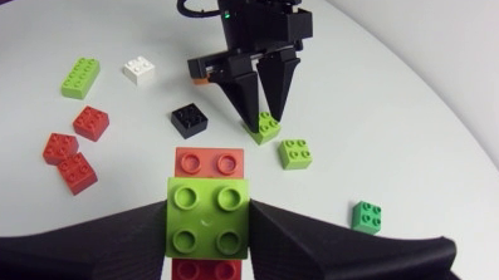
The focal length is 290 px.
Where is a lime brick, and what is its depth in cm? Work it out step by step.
Location: (293, 148)
Edges: (279, 154), (311, 154)
Size in the image = 311 − 279 = 32 px
Real size ≈ 3.8 cm
Depth = focal length × real size / size in the image = 290 × 3.8 / 32 = 34.4 cm
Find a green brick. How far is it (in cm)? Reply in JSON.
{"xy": [206, 201], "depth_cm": 10.9}
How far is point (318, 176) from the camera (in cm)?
33.0
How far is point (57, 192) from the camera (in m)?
0.27
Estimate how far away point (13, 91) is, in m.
0.34
